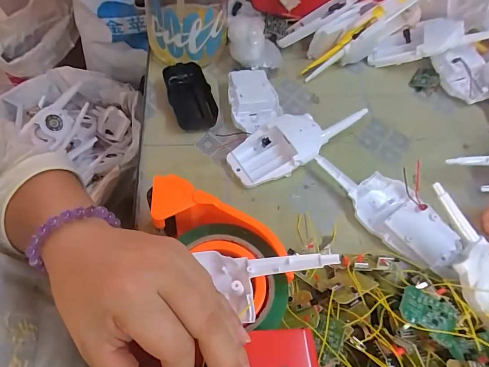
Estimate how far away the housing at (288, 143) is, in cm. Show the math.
Endpoints: (242, 184), (366, 108)
Physical size ≈ 16.5 cm
Size in pixels = √((366 - 242)² + (184 - 108)²) = 145 px
Focal length ≈ 320 px
Depth = focal length × physical size / size in pixels = 320 × 16.5 / 145 = 36.4 cm
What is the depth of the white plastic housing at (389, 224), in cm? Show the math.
Endpoints: (318, 155), (450, 278)
Physical size ≈ 18.8 cm
Size in pixels = √((450 - 318)² + (278 - 155)²) = 180 px
Depth = focal length × physical size / size in pixels = 320 × 18.8 / 180 = 33.4 cm
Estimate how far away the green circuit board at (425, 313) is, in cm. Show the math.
Endpoints: (402, 296), (456, 329)
Physical size ≈ 5.0 cm
Size in pixels = √((456 - 402)² + (329 - 296)²) = 63 px
Depth = focal length × physical size / size in pixels = 320 × 5.0 / 63 = 25.4 cm
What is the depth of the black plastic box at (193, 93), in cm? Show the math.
Endpoints: (179, 62), (203, 131)
Physical size ≈ 9.6 cm
Size in pixels = √((203 - 179)² + (131 - 62)²) = 73 px
Depth = focal length × physical size / size in pixels = 320 × 9.6 / 73 = 42.1 cm
